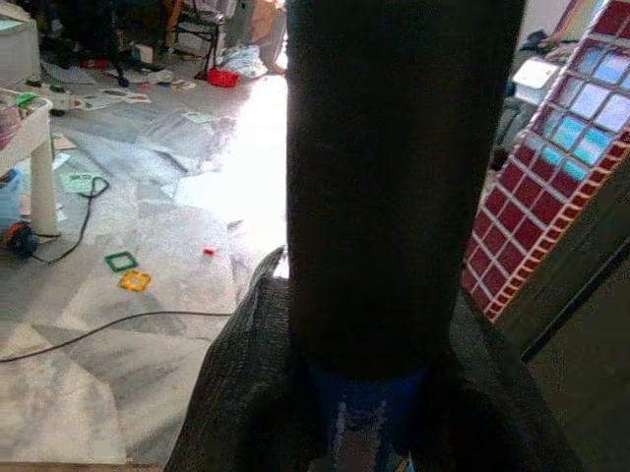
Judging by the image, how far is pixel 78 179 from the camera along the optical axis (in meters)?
1.35

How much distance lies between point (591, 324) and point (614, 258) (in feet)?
0.39

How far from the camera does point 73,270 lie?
1.04 metres

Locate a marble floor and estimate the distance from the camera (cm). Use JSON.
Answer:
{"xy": [129, 335], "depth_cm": 93.9}

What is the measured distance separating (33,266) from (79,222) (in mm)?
213

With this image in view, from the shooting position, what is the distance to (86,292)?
39.31 inches

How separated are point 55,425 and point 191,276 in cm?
48.0

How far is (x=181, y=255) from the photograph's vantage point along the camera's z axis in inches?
47.61

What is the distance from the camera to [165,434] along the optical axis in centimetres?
79.8

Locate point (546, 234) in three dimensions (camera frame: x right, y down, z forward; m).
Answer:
(0.329, 0.004, 0.564)

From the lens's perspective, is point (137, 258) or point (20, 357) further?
point (137, 258)

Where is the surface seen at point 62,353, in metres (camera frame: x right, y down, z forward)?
(-0.544, 0.263, 0.861)

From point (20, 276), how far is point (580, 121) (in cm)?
119.5

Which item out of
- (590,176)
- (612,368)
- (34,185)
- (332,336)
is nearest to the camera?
(332,336)

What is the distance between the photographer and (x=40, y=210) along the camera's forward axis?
40.89 inches

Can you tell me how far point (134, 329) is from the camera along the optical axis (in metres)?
0.95

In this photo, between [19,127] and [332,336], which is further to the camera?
[19,127]

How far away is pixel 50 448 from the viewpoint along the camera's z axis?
0.72 metres
